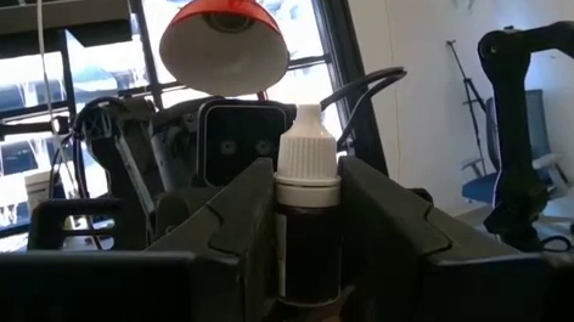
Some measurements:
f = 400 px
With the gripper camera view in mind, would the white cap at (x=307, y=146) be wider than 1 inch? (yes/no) no
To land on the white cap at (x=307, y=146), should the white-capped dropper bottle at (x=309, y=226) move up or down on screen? up
